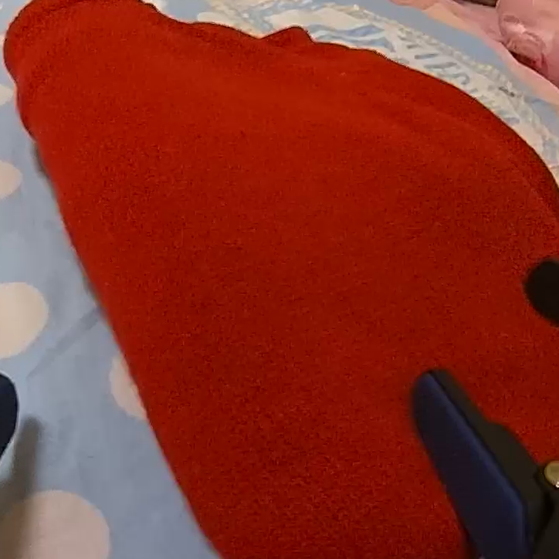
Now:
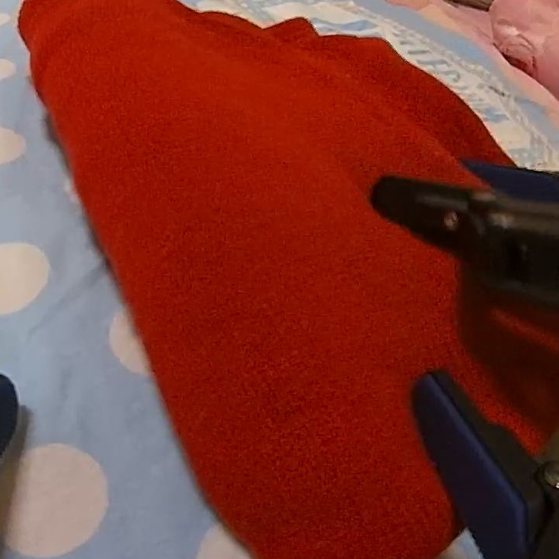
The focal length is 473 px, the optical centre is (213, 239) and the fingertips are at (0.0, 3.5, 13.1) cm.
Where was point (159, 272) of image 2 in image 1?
[154, 315]
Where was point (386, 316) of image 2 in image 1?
[388, 348]
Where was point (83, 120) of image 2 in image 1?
[73, 153]
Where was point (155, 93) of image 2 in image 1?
[147, 119]
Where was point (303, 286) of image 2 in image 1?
[302, 324]
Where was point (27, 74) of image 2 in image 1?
[16, 105]
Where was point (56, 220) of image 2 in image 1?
[53, 259]
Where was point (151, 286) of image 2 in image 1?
[147, 329]
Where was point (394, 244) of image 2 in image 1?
[400, 278]
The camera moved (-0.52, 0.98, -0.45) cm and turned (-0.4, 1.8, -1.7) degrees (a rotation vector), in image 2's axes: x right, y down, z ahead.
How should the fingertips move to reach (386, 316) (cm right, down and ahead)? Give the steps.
Same point in image 1: (388, 348)
Lens distortion: too large to triangulate
Estimated depth ≈ 11.3 cm
Right of the camera ≈ 4.4 cm
Down from the camera ≈ 2.0 cm
From the fingertips = (right, down, depth) - fingertips = (4.4, 2.0, 11.3) - (0.0, 3.5, 13.1) = (4.4, -1.5, -1.8) cm
Between the fingers? no
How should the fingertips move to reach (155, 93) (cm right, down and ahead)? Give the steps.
Same point in image 1: (147, 119)
Lens distortion: too large to triangulate
Estimated depth ≈ 14.1 cm
Right of the camera ≈ -1.8 cm
Down from the camera ≈ -4.5 cm
From the fingertips = (right, down, depth) - fingertips = (-1.8, -4.5, 14.1) - (0.0, 3.5, 13.1) = (-1.8, -8.0, 1.0) cm
Between the fingers? no
